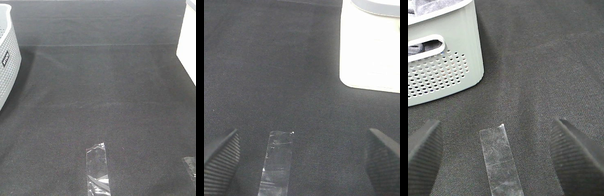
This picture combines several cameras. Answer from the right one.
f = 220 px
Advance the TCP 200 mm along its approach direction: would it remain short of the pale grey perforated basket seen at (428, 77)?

Yes.

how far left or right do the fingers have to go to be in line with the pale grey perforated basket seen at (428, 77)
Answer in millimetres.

111 left

